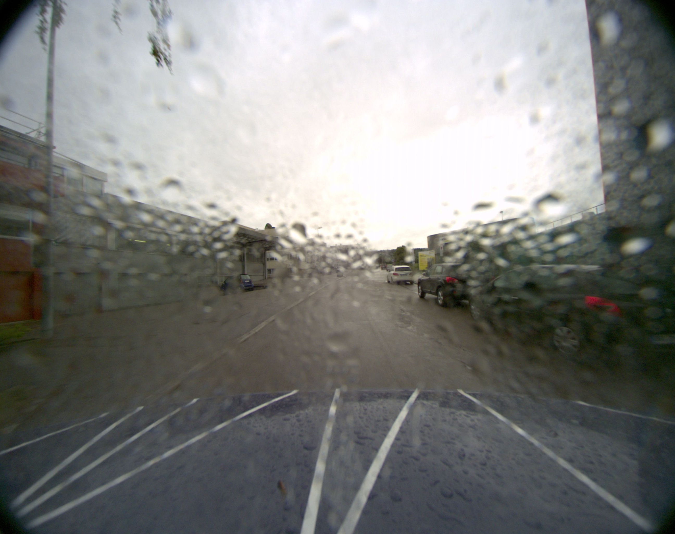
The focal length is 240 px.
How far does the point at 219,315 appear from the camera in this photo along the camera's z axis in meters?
8.48

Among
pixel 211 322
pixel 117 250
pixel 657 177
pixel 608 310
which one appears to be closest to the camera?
pixel 608 310

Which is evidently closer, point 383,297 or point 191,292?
point 383,297

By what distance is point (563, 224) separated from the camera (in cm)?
1772

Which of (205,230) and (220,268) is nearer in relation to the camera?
(205,230)

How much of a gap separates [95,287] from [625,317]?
2311 centimetres

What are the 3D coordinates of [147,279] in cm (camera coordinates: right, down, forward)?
(-1502, 76, 1862)

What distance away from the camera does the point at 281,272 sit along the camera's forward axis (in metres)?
47.1

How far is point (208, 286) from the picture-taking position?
2387cm

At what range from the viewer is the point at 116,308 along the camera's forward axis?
16.3m

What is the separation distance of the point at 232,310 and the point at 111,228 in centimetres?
1415

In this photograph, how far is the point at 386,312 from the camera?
8.28 m

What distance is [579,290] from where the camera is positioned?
143 inches

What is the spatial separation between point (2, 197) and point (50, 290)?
4.84 m

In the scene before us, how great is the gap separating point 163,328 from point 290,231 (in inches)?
1691

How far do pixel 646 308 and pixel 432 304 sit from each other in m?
6.51

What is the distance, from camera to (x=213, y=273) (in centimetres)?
2459

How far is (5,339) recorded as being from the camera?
460cm

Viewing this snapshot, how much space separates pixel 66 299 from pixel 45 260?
2.65m

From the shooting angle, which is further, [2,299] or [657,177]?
[2,299]

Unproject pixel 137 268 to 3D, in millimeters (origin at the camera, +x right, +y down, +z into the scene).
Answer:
(-15046, -111, 17668)

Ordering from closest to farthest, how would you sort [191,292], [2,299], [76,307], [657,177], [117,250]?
[657,177], [2,299], [76,307], [117,250], [191,292]

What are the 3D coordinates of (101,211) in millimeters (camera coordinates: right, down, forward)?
(-15737, -3824, 15733)
